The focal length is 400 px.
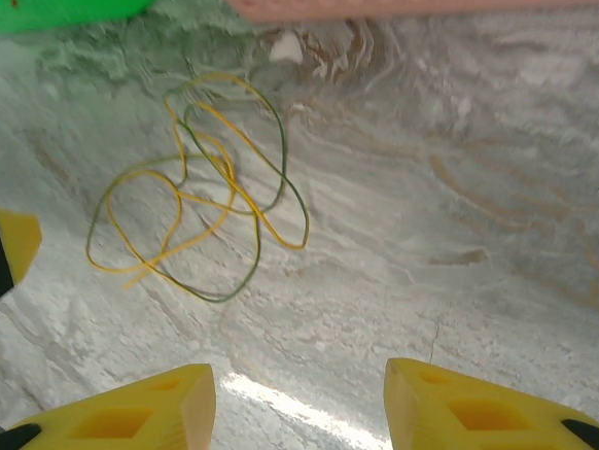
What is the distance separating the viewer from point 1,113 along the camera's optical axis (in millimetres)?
330

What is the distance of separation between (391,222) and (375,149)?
0.038 m

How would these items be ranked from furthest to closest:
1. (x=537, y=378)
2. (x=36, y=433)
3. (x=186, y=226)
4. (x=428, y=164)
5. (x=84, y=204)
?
(x=84, y=204)
(x=186, y=226)
(x=428, y=164)
(x=537, y=378)
(x=36, y=433)

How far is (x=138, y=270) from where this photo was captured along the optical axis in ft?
0.833

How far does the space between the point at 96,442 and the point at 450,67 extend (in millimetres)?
201

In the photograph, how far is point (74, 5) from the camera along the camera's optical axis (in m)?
0.248

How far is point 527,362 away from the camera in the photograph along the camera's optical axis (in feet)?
0.549

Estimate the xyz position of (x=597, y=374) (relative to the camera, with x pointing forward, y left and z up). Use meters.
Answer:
(0.158, -0.118, -0.059)

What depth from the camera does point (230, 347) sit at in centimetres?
22.2

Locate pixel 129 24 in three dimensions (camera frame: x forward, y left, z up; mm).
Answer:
(283, 121, 143)

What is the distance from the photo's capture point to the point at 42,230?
294mm

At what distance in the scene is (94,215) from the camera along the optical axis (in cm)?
27.5

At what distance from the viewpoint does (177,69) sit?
0.261 meters

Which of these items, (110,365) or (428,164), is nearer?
(428,164)

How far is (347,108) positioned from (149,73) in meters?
0.145

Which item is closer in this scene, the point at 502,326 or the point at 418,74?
the point at 502,326

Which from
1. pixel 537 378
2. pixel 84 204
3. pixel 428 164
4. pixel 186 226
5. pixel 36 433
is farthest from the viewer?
pixel 84 204

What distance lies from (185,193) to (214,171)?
0.078 feet

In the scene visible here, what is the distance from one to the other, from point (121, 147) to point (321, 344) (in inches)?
7.37

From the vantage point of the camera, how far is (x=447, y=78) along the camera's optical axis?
0.636 feet

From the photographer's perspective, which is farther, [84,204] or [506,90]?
[84,204]

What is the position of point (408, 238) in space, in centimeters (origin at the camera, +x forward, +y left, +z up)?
(19.2, -5.2, -0.6)

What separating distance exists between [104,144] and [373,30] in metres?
0.193
